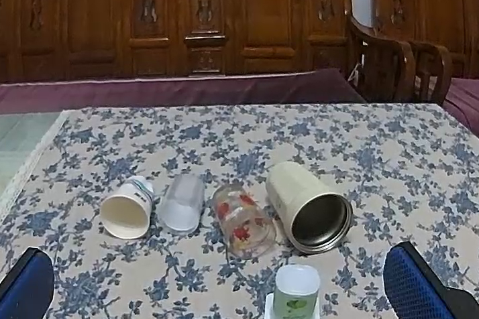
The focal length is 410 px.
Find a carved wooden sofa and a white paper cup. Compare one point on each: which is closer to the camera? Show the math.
Carved wooden sofa: at (127, 27), depth ~ 159.8 cm
White paper cup: at (127, 206), depth ~ 55.0 cm
Comparison: 55.0 < 159.8
Closer: white paper cup
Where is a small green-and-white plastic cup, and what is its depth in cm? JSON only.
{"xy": [295, 301], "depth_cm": 39.4}
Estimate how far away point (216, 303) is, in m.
0.454
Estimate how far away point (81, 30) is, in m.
1.598
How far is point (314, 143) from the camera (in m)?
0.828
